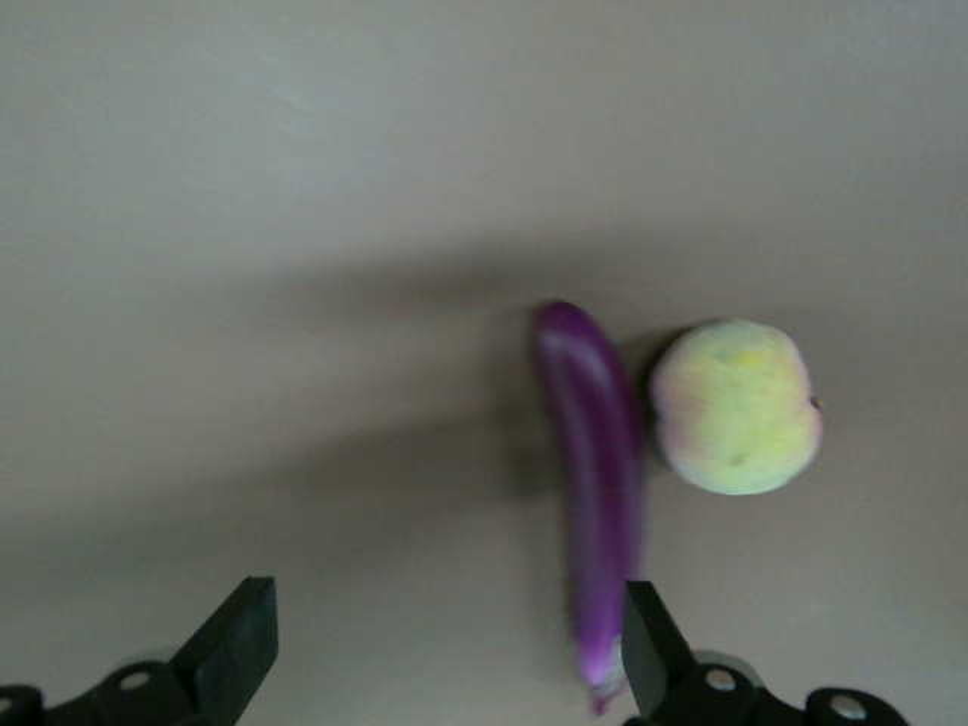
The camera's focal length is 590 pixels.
forward reach from the fingertips to the purple eggplant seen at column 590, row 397 ... 0.11 m
the purple eggplant lateral displacement relative to the gripper ... right: 0.06 m
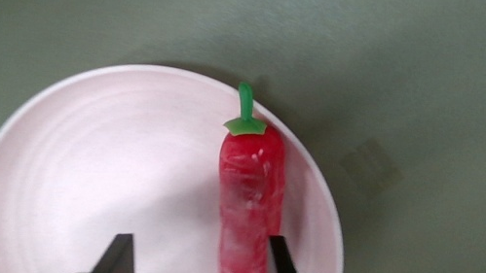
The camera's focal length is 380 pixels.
forward reach from the fingertips to the plate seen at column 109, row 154 ... 0.05 m
the plate lateral displacement relative to the gripper ... left: 0.05 m
